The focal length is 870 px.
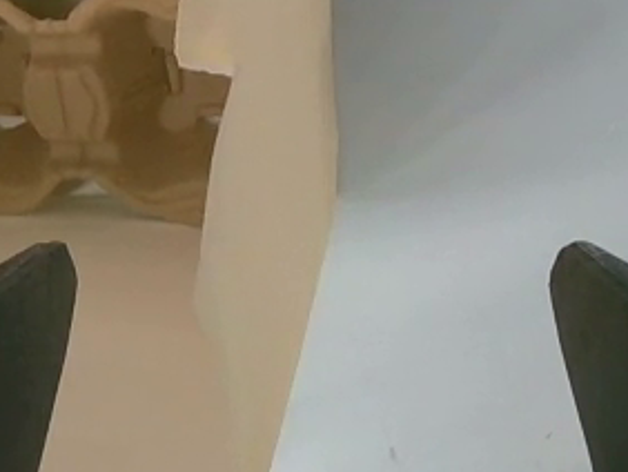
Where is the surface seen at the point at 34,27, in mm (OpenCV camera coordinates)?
(-113, -84, 346)

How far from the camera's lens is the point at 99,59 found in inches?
13.80

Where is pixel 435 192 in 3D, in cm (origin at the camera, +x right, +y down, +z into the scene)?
(5.8, -2.1, 41.5)

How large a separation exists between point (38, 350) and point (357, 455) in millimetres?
342

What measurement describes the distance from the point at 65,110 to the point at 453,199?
0.18 m

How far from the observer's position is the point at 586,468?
0.45m

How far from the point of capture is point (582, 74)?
39.3 cm

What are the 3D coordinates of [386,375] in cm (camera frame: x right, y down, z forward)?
(3.6, 6.9, 44.4)

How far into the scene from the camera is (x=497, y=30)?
0.39 m

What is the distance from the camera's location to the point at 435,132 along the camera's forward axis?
0.41m

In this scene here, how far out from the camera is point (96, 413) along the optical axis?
0.22 m

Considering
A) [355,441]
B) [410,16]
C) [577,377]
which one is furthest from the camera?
[355,441]

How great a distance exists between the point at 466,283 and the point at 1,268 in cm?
31.8

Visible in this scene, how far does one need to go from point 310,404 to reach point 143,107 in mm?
174

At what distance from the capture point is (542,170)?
408 millimetres

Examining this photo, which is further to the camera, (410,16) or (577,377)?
(410,16)

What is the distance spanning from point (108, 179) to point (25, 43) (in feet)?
0.24

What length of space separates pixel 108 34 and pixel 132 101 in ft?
0.11

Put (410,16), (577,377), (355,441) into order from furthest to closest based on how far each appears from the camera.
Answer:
(355,441) > (410,16) > (577,377)

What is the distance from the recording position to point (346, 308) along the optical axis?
0.44 metres

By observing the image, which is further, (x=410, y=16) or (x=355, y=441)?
(x=355, y=441)

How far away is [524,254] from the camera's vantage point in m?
0.42
